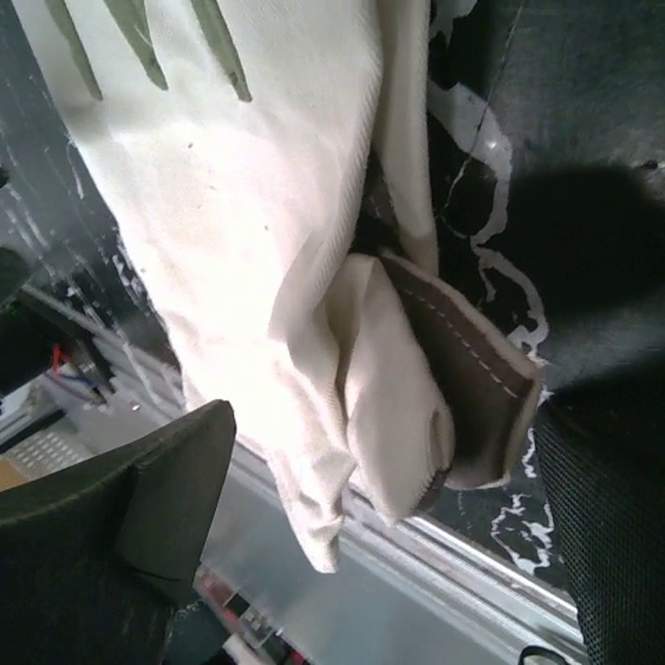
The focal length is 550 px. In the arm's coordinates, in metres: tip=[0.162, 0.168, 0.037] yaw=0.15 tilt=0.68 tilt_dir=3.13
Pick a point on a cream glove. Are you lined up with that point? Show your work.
Cream glove: at (222, 125)
Going straight down, the gripper lands at: (441, 355)
Offset right in the image ≈ -0.061 m
Offset up in the image ≈ 0.061 m
Image right, in the arm's axes = (cos(yaw), sin(yaw)) = (cos(0.15), sin(0.15)) = (0.989, 0.149)
Image up, in the arm's axes = (-sin(yaw), cos(yaw)) = (-0.149, 0.989)
Move = offset right × image right + offset up × image up = -0.061 × (0.989, 0.149) + 0.061 × (-0.149, 0.989) = (-0.069, 0.051) m
New position = tip + move = (0.162, 0.168) + (-0.069, 0.051) = (0.093, 0.219) m
Distance to move = √((-0.069)² + 0.051²) = 0.086 m
Lined up (within 0.02 m)? 0.086 ≥ 0.02, so no
